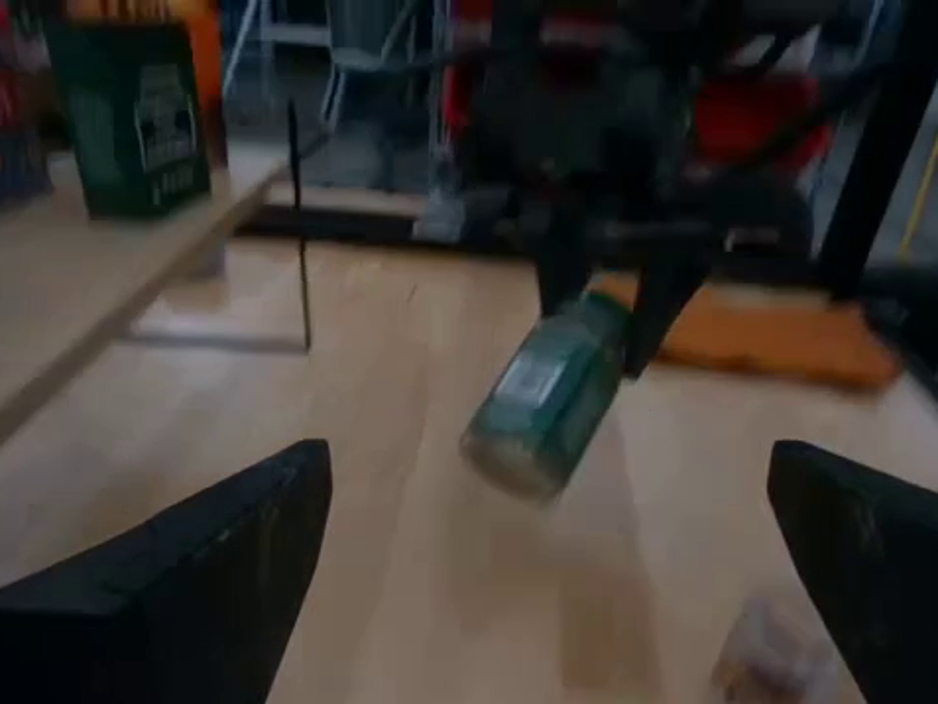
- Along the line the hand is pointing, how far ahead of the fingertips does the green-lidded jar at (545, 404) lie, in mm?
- Around 168 millimeters to go.
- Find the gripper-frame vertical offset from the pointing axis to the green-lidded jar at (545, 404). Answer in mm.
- Move the gripper 61 millimeters down.
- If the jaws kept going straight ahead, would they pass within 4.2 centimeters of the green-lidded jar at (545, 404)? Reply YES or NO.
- NO.
